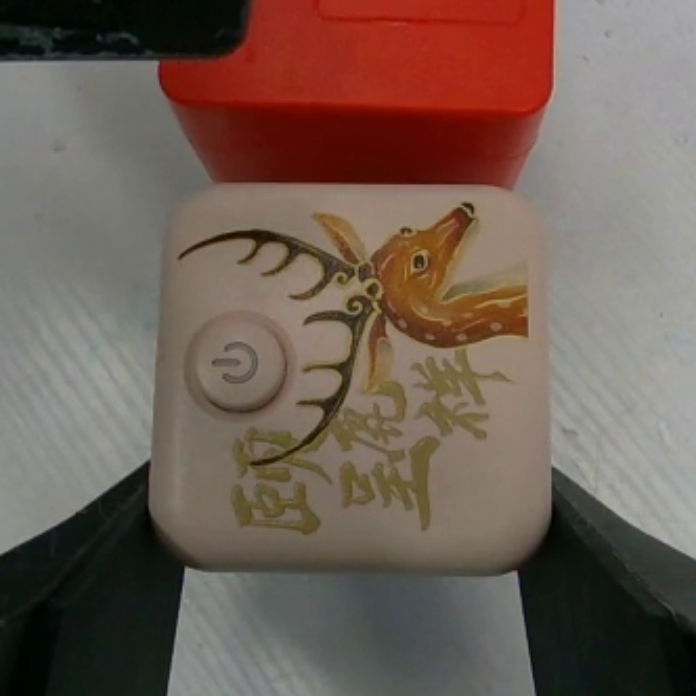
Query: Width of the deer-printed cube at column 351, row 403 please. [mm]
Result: 54 mm
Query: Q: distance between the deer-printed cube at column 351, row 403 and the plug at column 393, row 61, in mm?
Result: 51 mm
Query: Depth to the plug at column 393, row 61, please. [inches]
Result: 4.8 in
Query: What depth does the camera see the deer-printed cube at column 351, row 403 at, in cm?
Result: 11.3 cm
